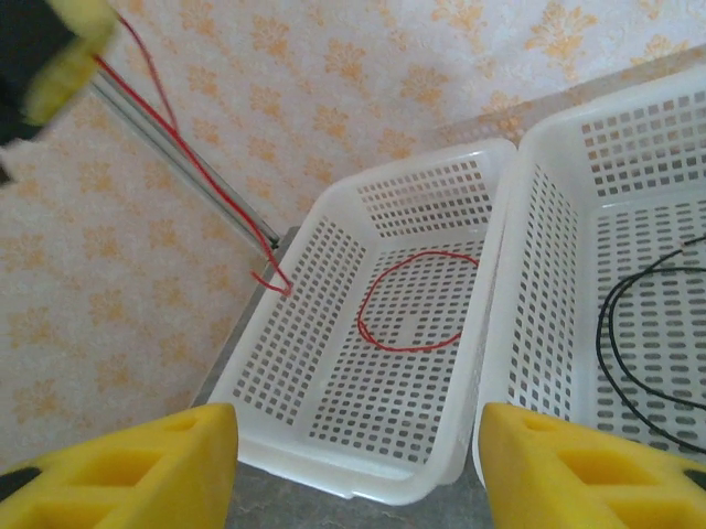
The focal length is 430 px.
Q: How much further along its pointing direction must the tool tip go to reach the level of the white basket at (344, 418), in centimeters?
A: Approx. 26.0 cm.
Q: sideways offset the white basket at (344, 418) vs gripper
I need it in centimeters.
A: 1.4 cm left.
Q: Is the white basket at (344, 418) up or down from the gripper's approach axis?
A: Down.
